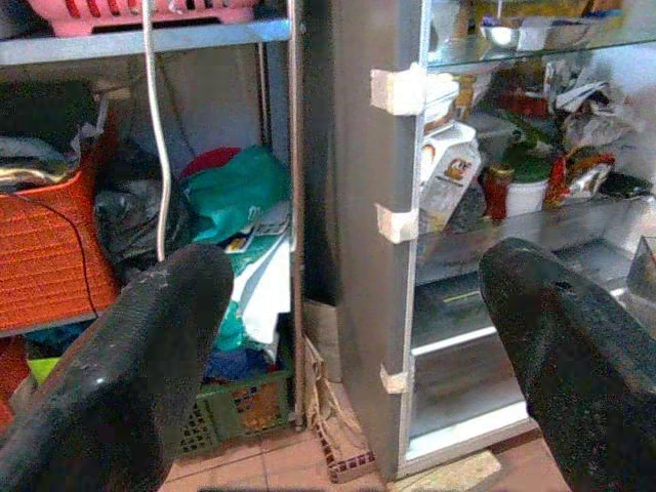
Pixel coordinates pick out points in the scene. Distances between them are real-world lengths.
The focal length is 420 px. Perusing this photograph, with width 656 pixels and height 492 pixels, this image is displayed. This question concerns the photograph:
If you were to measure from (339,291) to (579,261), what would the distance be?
0.44 m

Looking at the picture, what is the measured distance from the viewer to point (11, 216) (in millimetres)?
477

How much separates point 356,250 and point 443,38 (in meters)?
0.37

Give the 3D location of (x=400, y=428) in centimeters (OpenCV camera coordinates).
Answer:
(11.3, 29.8, 66.8)

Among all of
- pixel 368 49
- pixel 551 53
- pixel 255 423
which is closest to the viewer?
pixel 368 49

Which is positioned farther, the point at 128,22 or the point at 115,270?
the point at 115,270

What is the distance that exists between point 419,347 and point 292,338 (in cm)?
27.3

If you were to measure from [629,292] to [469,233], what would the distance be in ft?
0.94

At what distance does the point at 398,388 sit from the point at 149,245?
1.333 ft

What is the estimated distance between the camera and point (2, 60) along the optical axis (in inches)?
16.77

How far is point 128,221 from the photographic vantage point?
54.3cm

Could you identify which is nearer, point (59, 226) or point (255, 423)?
point (59, 226)

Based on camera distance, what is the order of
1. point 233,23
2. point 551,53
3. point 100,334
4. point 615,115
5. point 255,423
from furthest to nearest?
point 255,423 → point 615,115 → point 551,53 → point 233,23 → point 100,334

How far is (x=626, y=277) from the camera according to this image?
70.2 cm

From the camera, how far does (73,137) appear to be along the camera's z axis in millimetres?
707

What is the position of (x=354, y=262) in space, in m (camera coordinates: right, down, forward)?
(0.035, 0.027, 0.629)

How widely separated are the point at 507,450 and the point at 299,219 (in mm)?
654

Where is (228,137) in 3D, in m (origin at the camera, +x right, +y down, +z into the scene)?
(-0.224, -0.234, 0.904)

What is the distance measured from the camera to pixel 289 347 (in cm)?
80.1

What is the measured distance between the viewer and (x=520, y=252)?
3.53 inches

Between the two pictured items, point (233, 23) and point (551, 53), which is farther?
point (551, 53)

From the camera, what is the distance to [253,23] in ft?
1.56

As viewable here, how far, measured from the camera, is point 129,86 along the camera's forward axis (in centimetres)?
79.1
